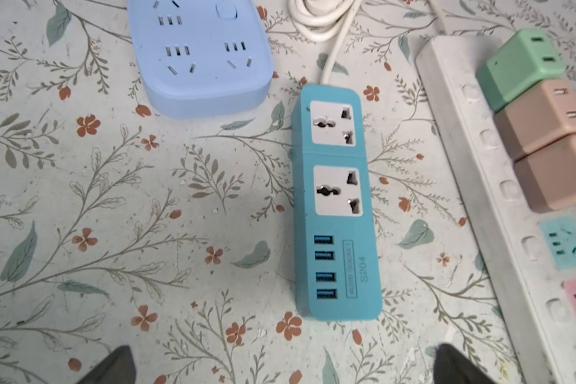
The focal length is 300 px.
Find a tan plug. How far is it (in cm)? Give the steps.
Position in the image: (542, 120)
Opposite edges: (528, 89), (551, 143)
Size in pixels = sqrt((551 - 528)^2 + (143 - 89)^2) = 59 px
Physical size: about 4.1 cm
Depth = focal length * physical size / size in pixels = 300 * 4.1 / 59 = 20.8 cm
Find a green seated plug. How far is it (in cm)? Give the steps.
Position in the image: (520, 68)
Opposite edges: (504, 44), (529, 89)
Size in pixels = sqrt((529 - 504)^2 + (89 - 44)^2) = 51 px
Physical size: about 3.9 cm
Depth = focal length * physical size / size in pixels = 300 * 3.9 / 51 = 22.9 cm
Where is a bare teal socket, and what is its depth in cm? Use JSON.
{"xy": [560, 242], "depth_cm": 22.9}
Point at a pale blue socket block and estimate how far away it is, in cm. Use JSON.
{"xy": [200, 49], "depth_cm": 22.0}
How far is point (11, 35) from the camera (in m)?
0.233
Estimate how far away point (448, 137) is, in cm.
26.6
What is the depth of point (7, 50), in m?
0.229
